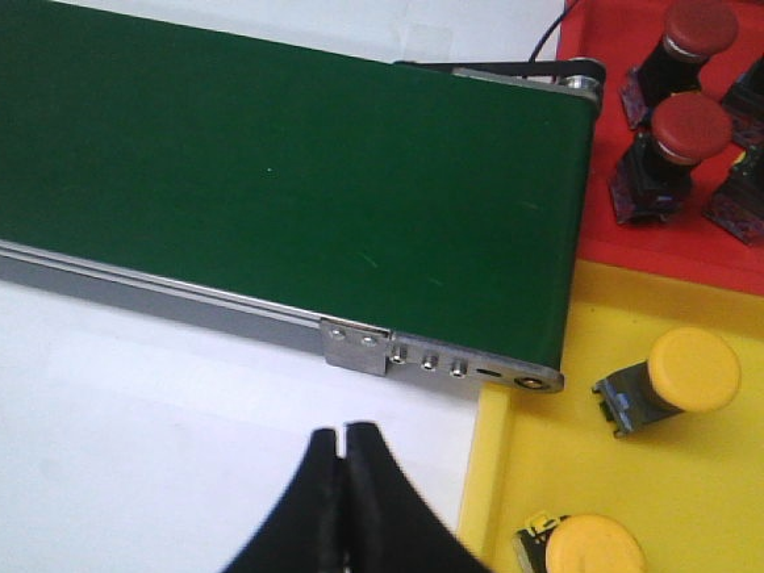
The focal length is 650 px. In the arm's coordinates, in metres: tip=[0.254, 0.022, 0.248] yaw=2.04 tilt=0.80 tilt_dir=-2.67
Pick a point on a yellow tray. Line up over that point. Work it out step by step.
Yellow tray: at (659, 514)
Going straight down, the gripper lands at: (358, 559)
Error right in the picture: about 0.152 m
Error up in the picture: about 0.018 m
Picture right, in the arm's axes = (cos(yaw), sin(yaw)) = (cos(2.04), sin(2.04)) = (-0.452, 0.892)
Picture up, in the arm's axes = (-sin(yaw), cos(yaw)) = (-0.892, -0.452)
Move = error right * picture right + error up * picture up = 0.152 * (-0.452, 0.892) + 0.018 * (-0.892, -0.452) = (-0.085, 0.127) m
Goal = tip + move = (0.254, 0.022) + (-0.085, 0.127) = (0.169, 0.149) m
Distance to move = sqrt((-0.085)^2 + 0.127^2) = 0.153 m
Lined up before the move (within 0.02 m)? 0.153 >= 0.02, so no
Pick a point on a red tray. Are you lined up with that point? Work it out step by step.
Red tray: at (606, 217)
Going straight down, the gripper lands at: (358, 559)
Error right in the picture: about 0.153 m
Error up in the picture: about 0.187 m
Picture right, in the arm's axes = (cos(yaw), sin(yaw)) = (cos(2.04), sin(2.04)) = (-0.452, 0.892)
Picture up, in the arm's axes = (-sin(yaw), cos(yaw)) = (-0.892, -0.452)
Move = error right * picture right + error up * picture up = 0.153 * (-0.452, 0.892) + 0.187 * (-0.892, -0.452) = (-0.236, 0.052) m
Goal = tip + move = (0.254, 0.022) + (-0.236, 0.052) = (0.018, 0.074) m
Distance to move = sqrt((-0.236)^2 + 0.052^2) = 0.242 m
Lined up (within 0.02 m)? 0.242 >= 0.02, so no
